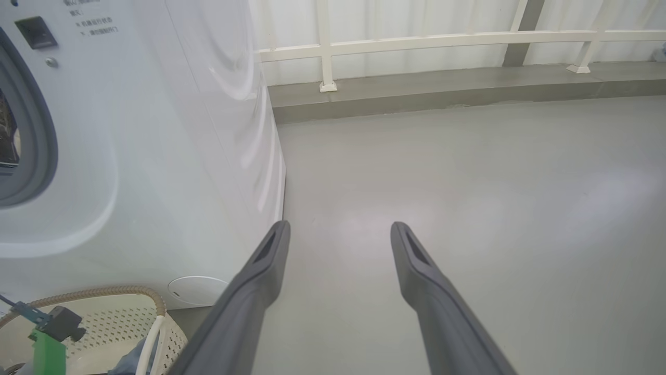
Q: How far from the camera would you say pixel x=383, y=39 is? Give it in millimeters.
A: The depth is 1003 mm.
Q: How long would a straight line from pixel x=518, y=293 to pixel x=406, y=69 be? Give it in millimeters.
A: Roughly 1037 mm.
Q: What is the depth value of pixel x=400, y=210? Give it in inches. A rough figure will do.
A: Depth: 26 in.
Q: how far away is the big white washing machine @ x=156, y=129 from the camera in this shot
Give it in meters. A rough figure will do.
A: Approximately 0.24 m.
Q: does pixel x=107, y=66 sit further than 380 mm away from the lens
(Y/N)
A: N.
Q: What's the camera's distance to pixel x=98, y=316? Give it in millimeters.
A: 411 mm.
